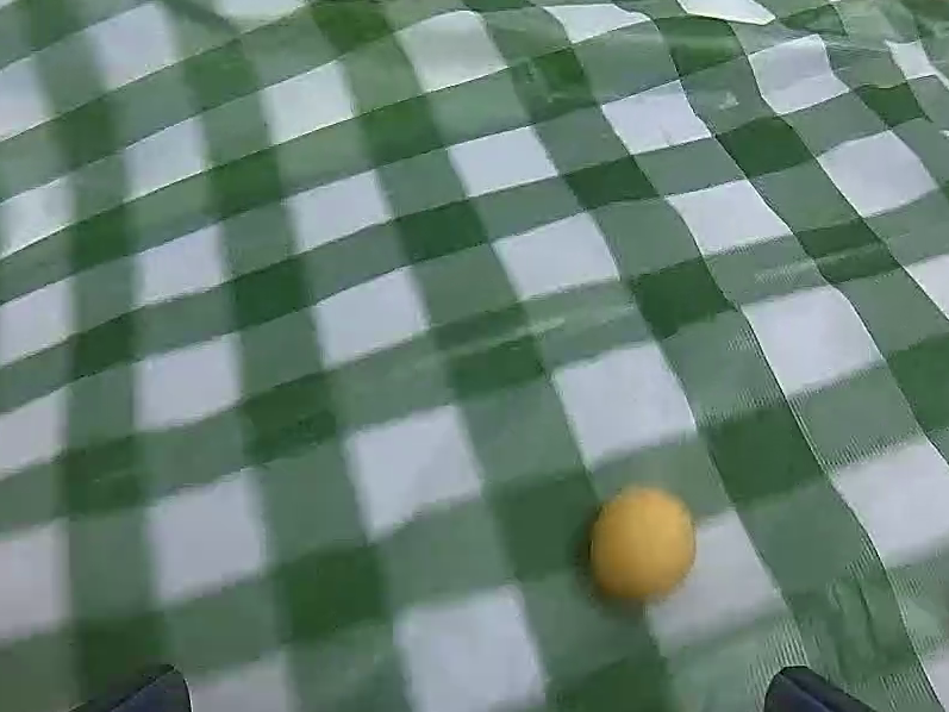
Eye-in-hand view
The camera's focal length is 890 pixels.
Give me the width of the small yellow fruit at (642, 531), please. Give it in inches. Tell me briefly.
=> 1.0 inches wide.
